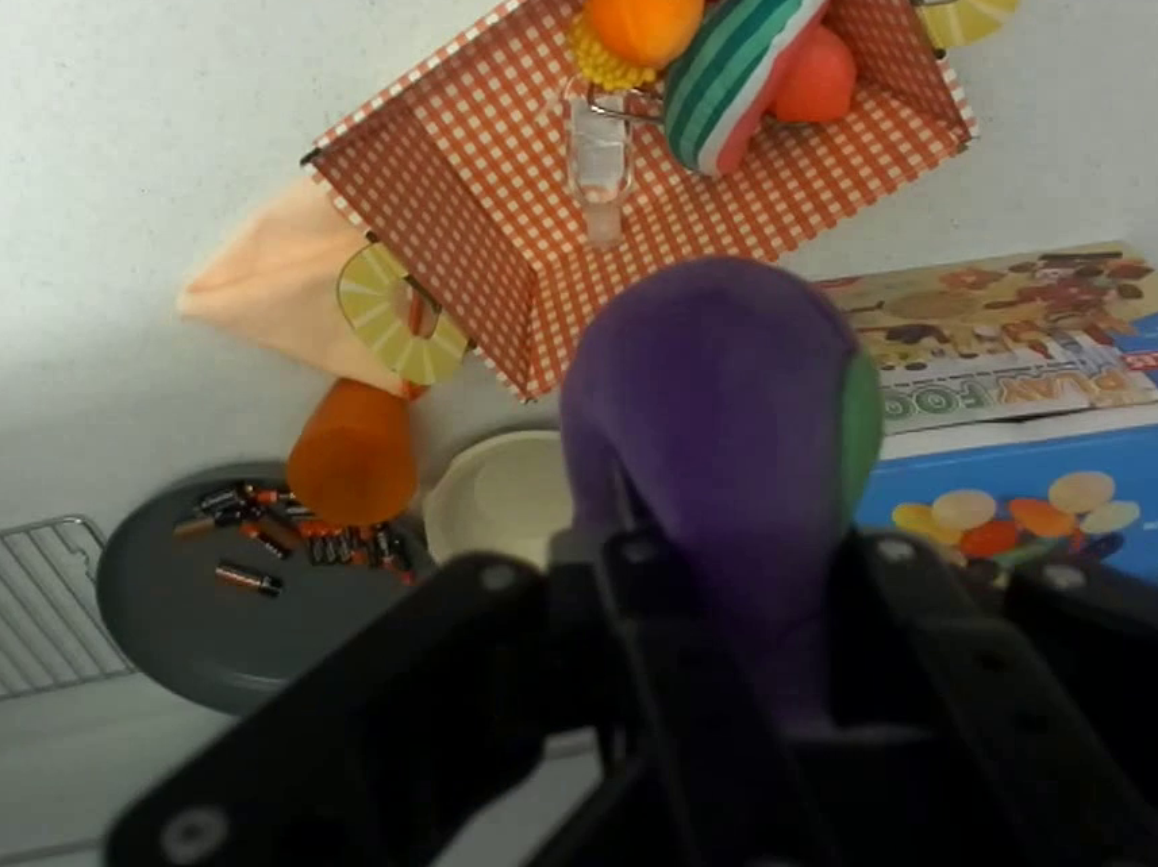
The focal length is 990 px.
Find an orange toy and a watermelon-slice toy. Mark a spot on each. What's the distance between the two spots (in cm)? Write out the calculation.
Orange toy: pixel (645, 4), depth ≈ 45.5 cm
Watermelon-slice toy: pixel (741, 57), depth ≈ 46.0 cm
Offset across the image ≈ 5.1 cm
Depth offset = 46.0 - 45.5 = 0.5 cm
Straight-line distance = √(offset across the image² + depth offset²) = √(5.1² + 0.5²) = 5.1 cm
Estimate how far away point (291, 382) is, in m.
0.661
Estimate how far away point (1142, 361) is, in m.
0.502
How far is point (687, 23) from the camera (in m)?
0.464
